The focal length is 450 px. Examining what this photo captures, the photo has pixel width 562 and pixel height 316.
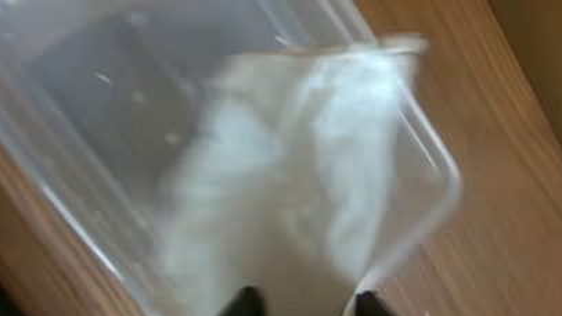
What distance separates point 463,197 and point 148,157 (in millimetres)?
260

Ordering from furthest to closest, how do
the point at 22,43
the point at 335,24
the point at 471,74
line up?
1. the point at 471,74
2. the point at 335,24
3. the point at 22,43

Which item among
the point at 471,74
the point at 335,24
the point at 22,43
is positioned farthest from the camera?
the point at 471,74

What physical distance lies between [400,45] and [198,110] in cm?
17.4

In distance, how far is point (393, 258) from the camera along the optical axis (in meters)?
0.370

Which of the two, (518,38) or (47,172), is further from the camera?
(518,38)

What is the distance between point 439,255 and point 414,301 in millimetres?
44

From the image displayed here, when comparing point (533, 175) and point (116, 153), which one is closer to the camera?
point (116, 153)

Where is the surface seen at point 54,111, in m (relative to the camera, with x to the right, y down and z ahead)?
(-0.156, -0.032, 0.321)

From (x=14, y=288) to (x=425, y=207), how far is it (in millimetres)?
313

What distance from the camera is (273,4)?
0.349 m

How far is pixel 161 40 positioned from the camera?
13.12 inches

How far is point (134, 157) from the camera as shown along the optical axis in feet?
1.085

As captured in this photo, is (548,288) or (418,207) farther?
(548,288)

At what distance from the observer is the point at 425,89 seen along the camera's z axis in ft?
1.225

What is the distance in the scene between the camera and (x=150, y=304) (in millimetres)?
335

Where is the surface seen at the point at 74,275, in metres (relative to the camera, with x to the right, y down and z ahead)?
(-0.145, 0.082, 0.325)

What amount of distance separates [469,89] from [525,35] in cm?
6.5

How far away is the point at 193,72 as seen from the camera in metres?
0.338

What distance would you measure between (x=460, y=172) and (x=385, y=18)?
0.146 m

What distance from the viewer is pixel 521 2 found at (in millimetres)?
353

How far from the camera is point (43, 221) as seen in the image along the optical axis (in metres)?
0.322

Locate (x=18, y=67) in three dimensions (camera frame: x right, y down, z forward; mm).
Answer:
(-179, -62, 316)
